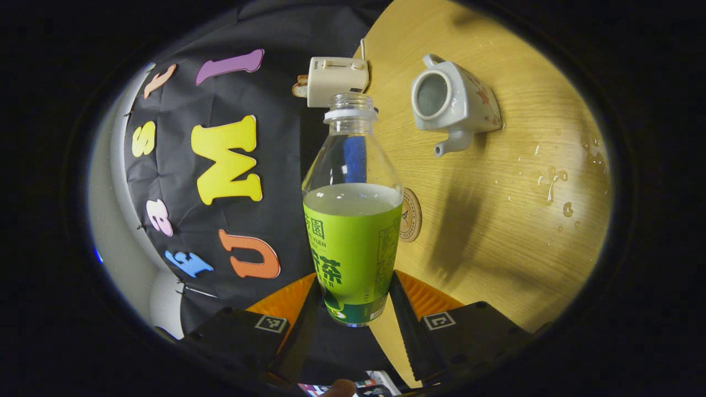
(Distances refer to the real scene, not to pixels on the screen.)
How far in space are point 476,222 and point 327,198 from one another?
0.182m

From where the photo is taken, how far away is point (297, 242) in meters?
0.651

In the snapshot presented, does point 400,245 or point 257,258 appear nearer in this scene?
point 400,245

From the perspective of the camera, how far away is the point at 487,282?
141mm

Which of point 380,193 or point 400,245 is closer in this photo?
point 380,193

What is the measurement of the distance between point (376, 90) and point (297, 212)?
0.516 metres

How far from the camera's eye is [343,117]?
8.5 centimetres

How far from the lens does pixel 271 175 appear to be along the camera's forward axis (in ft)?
1.798

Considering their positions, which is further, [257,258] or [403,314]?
[257,258]

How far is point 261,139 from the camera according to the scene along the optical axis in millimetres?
499

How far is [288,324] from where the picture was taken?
66mm

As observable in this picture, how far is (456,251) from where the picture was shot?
201mm

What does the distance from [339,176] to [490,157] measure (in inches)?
6.51

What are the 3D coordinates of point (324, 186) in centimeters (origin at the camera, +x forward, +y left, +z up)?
(8.8, 1.5, 0.8)

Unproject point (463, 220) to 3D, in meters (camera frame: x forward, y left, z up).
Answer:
(0.190, -0.141, -0.029)

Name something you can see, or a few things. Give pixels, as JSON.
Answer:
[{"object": "table", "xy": [513, 232]}, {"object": "water bottle", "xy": [353, 232]}]

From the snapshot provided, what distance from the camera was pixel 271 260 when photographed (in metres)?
0.657

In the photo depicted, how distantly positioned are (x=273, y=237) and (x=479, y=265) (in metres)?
0.665
